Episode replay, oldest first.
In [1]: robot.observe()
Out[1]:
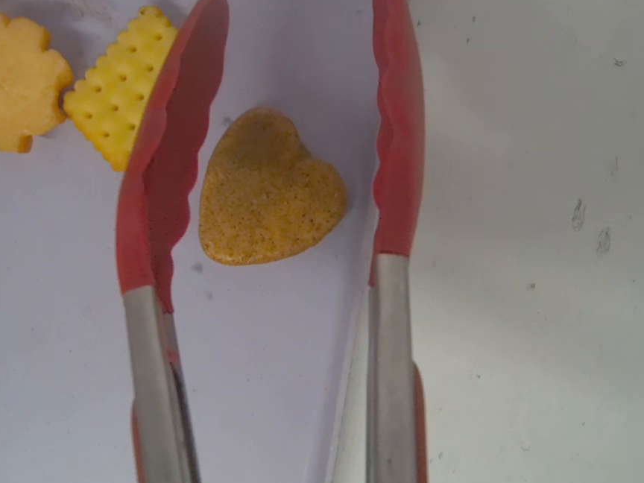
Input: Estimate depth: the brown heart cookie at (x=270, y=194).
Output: About 6.7 inches
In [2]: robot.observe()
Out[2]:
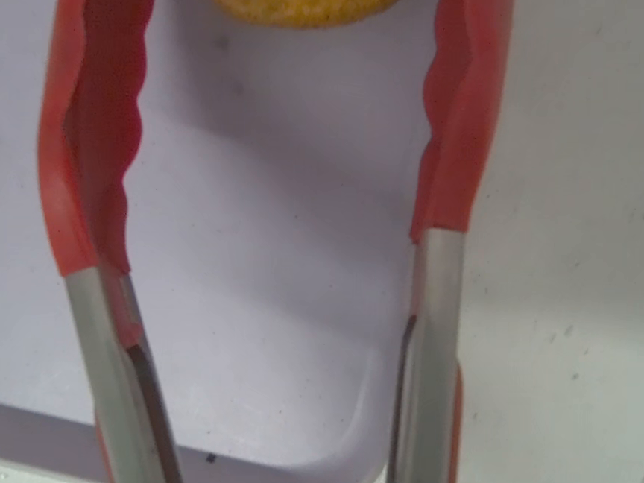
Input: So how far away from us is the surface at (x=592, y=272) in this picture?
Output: About 5.3 inches
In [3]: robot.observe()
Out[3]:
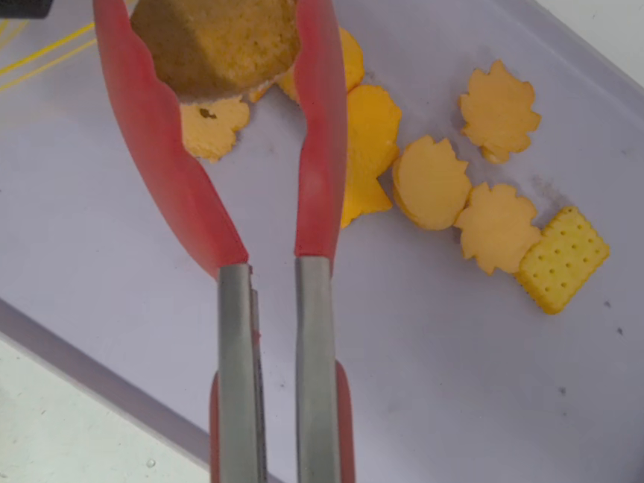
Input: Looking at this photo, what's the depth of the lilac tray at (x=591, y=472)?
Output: About 10.8 inches
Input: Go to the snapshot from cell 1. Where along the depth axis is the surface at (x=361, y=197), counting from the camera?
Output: About 7.3 inches
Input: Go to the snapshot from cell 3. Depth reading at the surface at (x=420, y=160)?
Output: About 10.1 inches
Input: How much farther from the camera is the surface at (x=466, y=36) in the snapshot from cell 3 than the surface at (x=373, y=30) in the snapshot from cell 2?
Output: 6.7 inches
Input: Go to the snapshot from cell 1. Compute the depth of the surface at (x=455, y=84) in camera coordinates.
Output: About 7.6 inches
